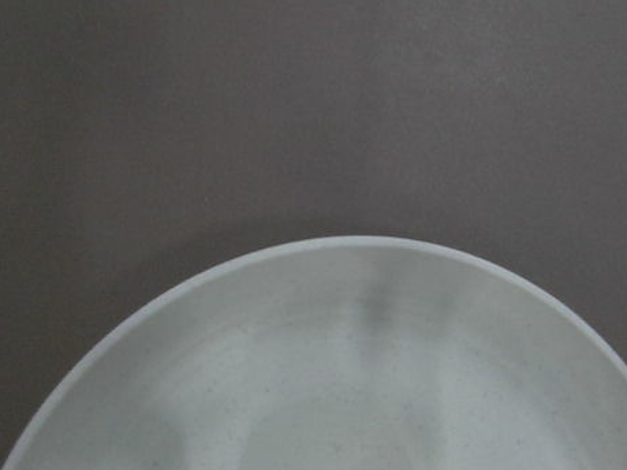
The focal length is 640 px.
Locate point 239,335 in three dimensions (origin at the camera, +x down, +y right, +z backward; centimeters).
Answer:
(2.9, -2.2, -18.6)

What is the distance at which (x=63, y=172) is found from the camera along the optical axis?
0.203 m

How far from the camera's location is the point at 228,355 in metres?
0.187

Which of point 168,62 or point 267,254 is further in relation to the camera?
point 168,62

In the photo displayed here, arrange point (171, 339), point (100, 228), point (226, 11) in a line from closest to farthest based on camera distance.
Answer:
point (171, 339) < point (100, 228) < point (226, 11)

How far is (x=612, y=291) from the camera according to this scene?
21.6 centimetres

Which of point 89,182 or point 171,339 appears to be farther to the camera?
point 89,182

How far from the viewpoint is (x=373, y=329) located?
0.636 feet

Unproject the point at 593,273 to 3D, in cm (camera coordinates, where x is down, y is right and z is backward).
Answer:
(1.3, 9.8, -21.6)

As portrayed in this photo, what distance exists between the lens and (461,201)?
21.6cm

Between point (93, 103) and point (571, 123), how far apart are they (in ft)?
0.539

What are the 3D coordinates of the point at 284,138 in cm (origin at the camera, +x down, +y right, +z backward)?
(-3.2, -0.9, -21.4)

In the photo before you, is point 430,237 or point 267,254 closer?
point 267,254

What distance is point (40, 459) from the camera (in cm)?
16.3

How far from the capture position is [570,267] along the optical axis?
0.216 metres

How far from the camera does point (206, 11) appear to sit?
0.725 ft

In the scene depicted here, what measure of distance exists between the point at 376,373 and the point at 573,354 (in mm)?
60

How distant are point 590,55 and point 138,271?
180 mm

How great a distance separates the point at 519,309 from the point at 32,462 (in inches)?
5.47

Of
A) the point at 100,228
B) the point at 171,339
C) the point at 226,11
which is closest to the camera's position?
the point at 171,339

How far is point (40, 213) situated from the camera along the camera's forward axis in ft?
0.654

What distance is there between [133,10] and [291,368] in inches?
5.04

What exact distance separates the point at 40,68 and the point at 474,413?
17.5 cm
